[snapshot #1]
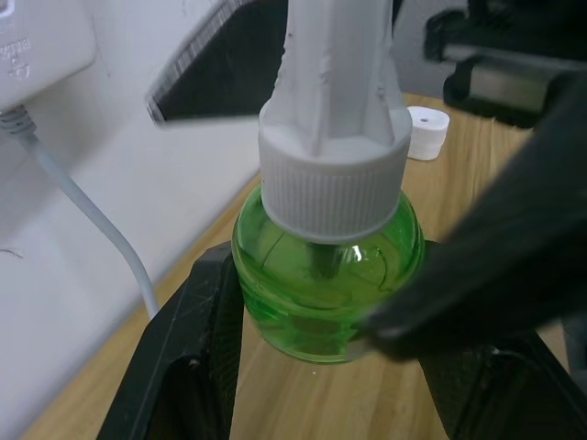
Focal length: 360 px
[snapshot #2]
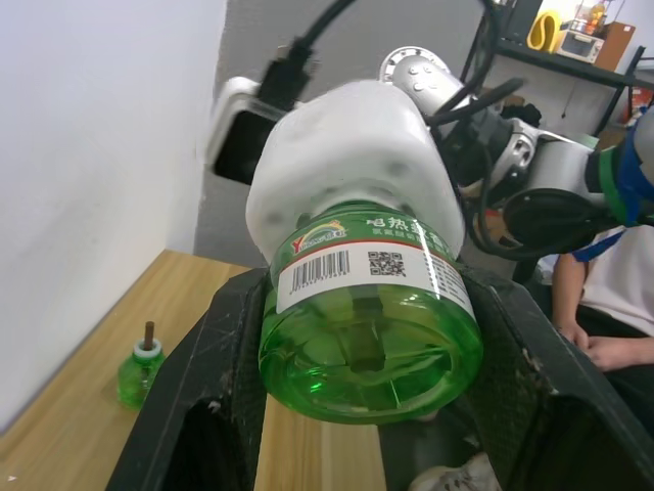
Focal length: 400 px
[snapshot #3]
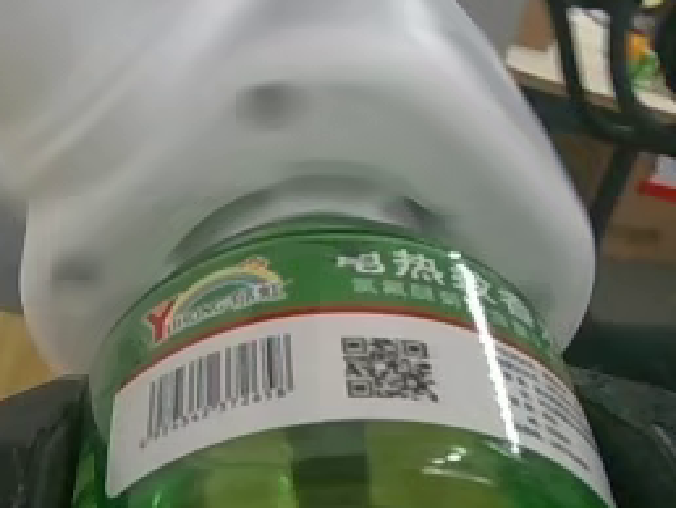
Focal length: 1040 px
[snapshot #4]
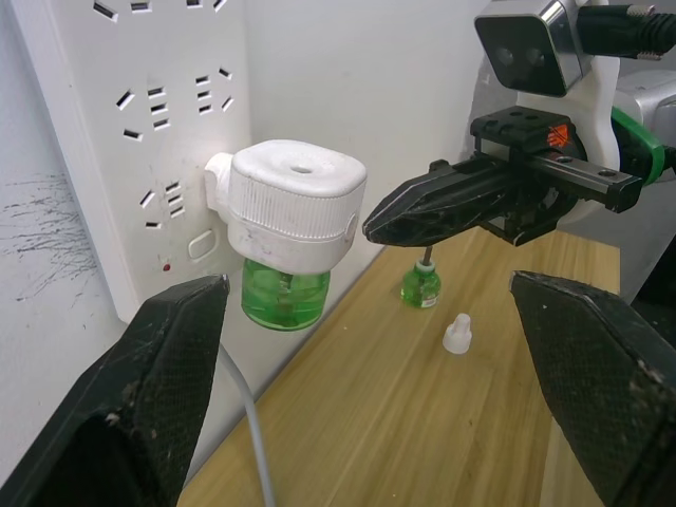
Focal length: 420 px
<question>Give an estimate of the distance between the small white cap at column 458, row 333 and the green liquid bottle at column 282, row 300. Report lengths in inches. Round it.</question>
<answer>The green liquid bottle at column 282, row 300 lies at a distance from the small white cap at column 458, row 333 of about 11 inches.</answer>
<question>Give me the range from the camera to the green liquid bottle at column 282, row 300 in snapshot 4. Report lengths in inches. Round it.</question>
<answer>The green liquid bottle at column 282, row 300 in snapshot 4 appears at a camera distance of 7 inches.</answer>
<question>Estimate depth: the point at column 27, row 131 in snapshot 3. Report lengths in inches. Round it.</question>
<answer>In camera coordinates, the point at column 27, row 131 in snapshot 3 has a depth of 4 inches.</answer>
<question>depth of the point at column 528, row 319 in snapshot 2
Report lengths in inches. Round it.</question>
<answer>The point at column 528, row 319 in snapshot 2 sits 3 inches from the camera.</answer>
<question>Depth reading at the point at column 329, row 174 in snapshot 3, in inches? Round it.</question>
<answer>The estimated depth of the point at column 329, row 174 in snapshot 3 from the camera is 4 inches.</answer>
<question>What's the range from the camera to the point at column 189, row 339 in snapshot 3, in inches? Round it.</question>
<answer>The z-distance from the camera to the point at column 189, row 339 in snapshot 3 is 3 inches.</answer>
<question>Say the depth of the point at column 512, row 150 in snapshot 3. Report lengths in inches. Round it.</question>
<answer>Looking through the camera, the point at column 512, row 150 in snapshot 3 is about 4 inches away.</answer>
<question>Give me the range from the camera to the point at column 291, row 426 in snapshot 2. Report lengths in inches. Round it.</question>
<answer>The point at column 291, row 426 in snapshot 2 sits 14 inches from the camera.</answer>
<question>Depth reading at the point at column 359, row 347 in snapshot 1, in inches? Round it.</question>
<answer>The point at column 359, row 347 in snapshot 1 appears at a camera distance of 3 inches.</answer>
